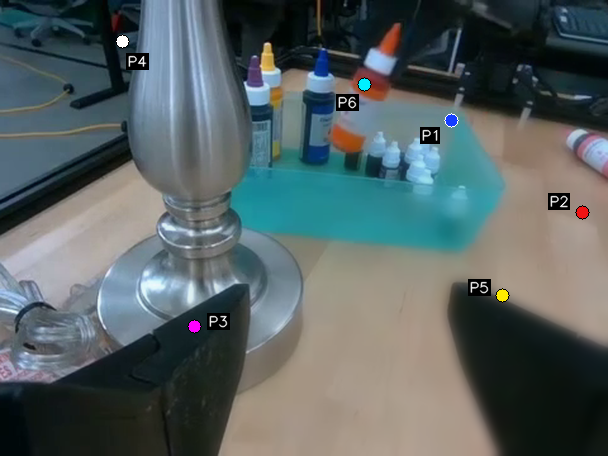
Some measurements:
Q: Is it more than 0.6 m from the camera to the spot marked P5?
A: No
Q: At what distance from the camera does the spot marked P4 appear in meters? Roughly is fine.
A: Around 3.29 m
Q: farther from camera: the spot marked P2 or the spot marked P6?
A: The spot marked P2
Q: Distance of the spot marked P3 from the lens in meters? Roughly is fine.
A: Around 0.08 m
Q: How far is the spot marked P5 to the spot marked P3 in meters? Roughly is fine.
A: Around 0.30 m
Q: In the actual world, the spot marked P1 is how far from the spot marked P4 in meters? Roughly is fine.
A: Around 3.54 m
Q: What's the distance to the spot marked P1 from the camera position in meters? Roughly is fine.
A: Around 0.44 m
